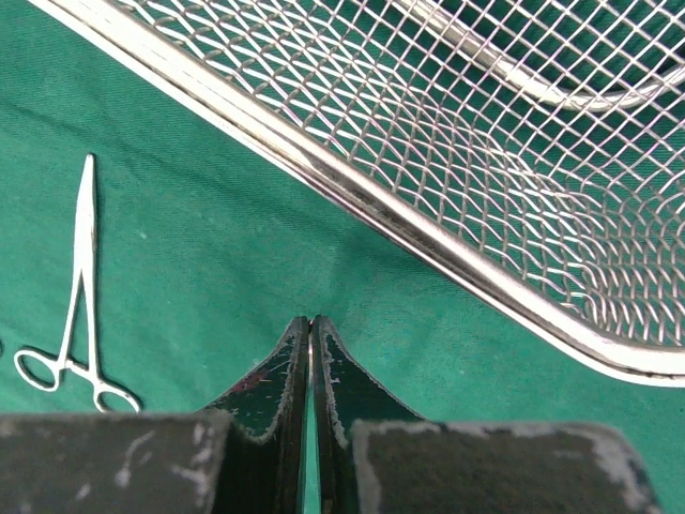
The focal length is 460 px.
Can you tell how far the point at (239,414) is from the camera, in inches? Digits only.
2.8

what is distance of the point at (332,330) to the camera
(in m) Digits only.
0.125

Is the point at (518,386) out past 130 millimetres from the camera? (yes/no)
Yes.

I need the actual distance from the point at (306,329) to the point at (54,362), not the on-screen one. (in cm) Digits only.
17.8

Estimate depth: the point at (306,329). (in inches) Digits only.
5.0

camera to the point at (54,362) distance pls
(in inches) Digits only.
9.1

